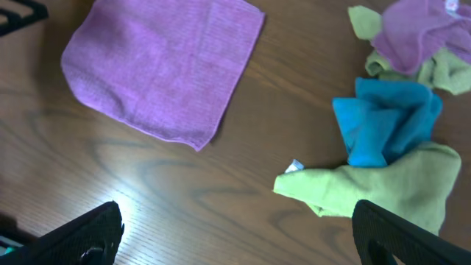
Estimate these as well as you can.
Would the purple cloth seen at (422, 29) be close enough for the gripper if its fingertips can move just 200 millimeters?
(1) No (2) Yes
(1)
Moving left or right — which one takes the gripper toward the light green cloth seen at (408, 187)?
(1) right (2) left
(1)
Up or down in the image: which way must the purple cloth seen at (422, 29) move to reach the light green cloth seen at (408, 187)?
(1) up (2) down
(2)
